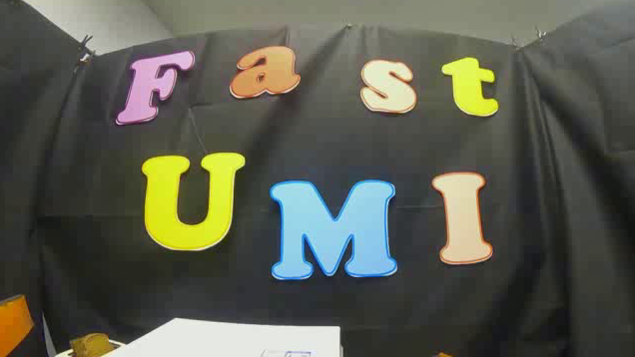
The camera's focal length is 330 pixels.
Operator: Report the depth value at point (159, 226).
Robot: 85.4 centimetres
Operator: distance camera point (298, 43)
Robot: 110.9 centimetres
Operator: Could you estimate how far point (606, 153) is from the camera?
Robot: 62.6 centimetres
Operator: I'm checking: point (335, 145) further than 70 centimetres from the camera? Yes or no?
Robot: yes
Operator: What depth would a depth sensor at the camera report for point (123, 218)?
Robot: 85.8 centimetres
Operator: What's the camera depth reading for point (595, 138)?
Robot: 67.4 centimetres
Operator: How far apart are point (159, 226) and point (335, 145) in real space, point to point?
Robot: 58.9 centimetres
